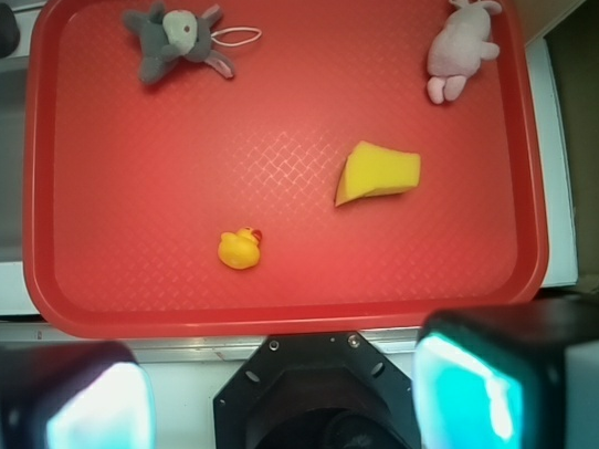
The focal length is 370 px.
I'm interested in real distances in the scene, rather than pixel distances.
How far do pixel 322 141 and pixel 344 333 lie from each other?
152 mm

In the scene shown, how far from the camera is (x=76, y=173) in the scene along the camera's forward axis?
0.287m

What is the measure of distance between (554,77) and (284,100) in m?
0.242

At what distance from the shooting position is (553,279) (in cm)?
30.5

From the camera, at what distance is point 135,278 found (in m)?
0.281

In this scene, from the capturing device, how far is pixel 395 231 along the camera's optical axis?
0.294 meters

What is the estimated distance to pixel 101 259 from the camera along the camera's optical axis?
28.1cm

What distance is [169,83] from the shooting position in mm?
299

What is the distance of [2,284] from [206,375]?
19.2 centimetres

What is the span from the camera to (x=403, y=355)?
0.942 feet

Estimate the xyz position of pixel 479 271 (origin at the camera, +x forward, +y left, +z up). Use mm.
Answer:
(294, -146, -38)

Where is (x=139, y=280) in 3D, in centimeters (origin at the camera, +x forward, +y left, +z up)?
(28.1, 12.6, -4.4)

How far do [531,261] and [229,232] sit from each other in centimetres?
23.9

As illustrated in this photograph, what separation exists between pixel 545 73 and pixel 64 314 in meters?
0.451

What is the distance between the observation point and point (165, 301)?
28.1 centimetres

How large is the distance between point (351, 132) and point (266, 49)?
100 mm

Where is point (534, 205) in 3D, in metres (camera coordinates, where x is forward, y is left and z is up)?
(0.287, -0.187, 0.016)

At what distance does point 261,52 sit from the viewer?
0.305 meters
